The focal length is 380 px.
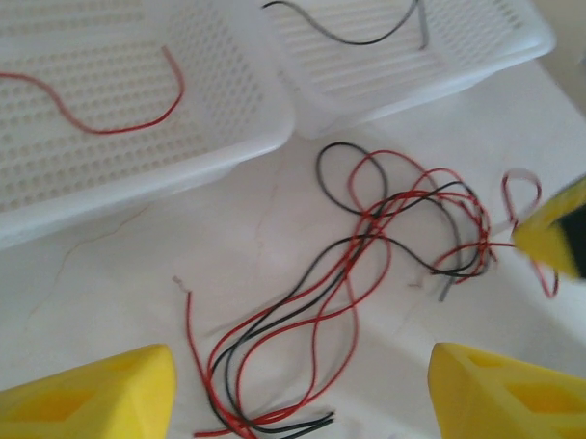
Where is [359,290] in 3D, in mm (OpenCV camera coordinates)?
(64, 67, 359)

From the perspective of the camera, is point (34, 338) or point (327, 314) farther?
point (327, 314)

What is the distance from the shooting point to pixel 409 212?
411 mm

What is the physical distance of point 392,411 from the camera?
1.056ft

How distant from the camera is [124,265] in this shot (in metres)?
0.311

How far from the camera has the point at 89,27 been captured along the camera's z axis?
37.6 cm

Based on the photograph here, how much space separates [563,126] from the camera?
0.548 m

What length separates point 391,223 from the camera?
0.399m

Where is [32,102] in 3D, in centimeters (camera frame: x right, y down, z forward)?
(-23.4, -10.5, 33.8)

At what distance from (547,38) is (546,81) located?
0.606 ft

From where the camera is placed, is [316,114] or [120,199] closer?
[120,199]

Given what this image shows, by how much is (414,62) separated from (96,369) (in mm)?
531

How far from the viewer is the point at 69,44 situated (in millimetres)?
371

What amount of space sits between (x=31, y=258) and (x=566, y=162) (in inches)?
24.94

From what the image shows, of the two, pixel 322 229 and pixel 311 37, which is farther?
pixel 311 37

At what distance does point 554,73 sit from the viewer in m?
0.638

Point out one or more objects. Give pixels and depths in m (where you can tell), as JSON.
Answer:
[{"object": "white baskets", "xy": [276, 137], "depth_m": 0.274}, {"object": "tangled cables", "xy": [373, 233]}, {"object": "table", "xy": [102, 271], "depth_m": 0.305}]

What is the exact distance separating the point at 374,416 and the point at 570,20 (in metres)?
0.670
